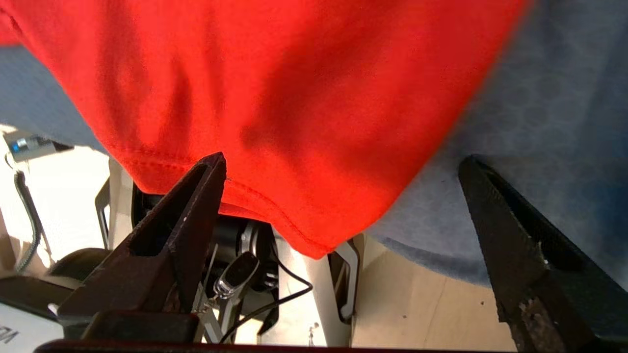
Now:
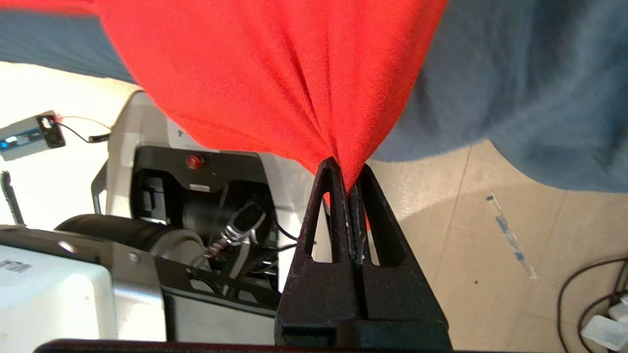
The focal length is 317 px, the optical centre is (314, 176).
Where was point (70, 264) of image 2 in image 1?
[57, 332]
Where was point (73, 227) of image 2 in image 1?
[68, 268]
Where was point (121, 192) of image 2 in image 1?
[124, 211]
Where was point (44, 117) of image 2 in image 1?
hidden
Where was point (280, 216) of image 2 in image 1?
[279, 248]
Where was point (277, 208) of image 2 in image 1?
[276, 240]
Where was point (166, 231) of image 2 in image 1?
hidden
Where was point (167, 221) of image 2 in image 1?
hidden
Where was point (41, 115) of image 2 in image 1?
hidden
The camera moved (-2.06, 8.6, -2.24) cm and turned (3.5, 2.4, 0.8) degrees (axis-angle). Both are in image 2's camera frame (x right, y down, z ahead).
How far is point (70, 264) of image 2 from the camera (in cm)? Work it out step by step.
Same point in image 1: (57, 332)
Lens distortion: small
Corrected for the turn = (57, 332) rotated by (-3.5, -2.4, -0.8) degrees = (27, 367)
Shift in y = 367 - 264 = 103 px
Pixels from centre = 367 - 176 = 191 px
Depth = (focal length · move down - pixels from centre · move ahead) / shift = (317 · 8.6 - 191 · (-2.24)) / 103 = (2726.2 - (-427.84)) / 103 = 3154.04 / 103 = 30.6 cm
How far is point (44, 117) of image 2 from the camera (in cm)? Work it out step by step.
Same point in image 1: hidden, so can't triangulate
Depth ≈ 95.7 cm
